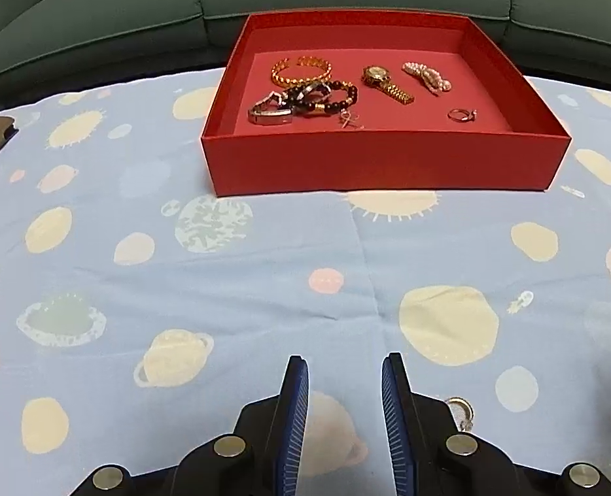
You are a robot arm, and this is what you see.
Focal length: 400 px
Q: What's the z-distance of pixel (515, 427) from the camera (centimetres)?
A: Approximately 16.1 centimetres.
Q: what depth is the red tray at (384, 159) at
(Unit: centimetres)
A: It's 24.3 centimetres away.
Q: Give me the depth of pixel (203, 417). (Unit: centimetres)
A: Approximately 17.7 centimetres.
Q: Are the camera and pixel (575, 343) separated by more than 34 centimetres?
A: no
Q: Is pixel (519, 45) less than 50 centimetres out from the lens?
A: no
